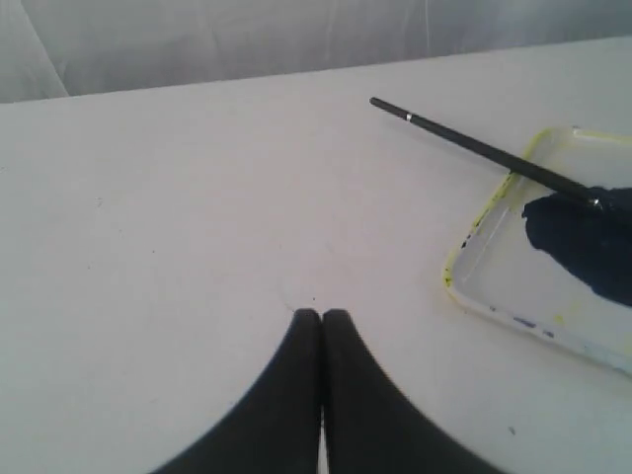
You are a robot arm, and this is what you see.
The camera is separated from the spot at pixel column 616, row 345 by 28.4cm.
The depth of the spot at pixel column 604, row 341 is 28.7cm.
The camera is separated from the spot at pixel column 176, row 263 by 39.1cm.
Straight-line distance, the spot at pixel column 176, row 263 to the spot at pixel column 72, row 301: 7.9cm.
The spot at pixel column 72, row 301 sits 37.0cm from the camera.
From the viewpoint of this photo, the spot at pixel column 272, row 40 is 72.9cm away.
